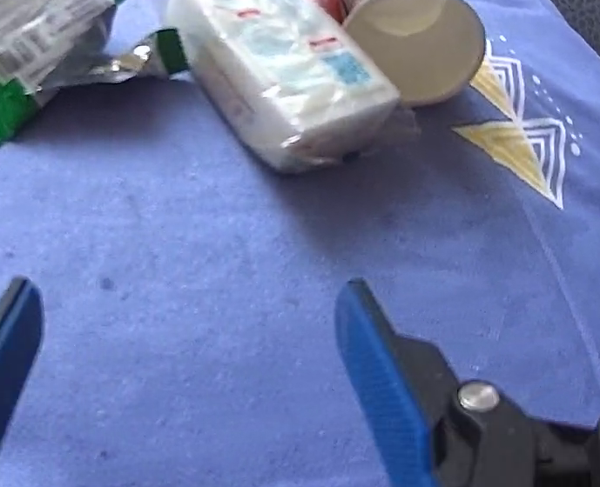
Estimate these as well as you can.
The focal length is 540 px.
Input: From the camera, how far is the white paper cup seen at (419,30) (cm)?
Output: 22.0 cm
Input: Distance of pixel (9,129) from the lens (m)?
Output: 0.161 m
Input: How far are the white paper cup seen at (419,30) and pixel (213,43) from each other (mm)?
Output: 93 mm
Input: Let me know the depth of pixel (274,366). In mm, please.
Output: 162 mm
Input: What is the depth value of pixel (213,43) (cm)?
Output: 19.1 cm
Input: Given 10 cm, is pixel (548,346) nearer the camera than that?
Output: No
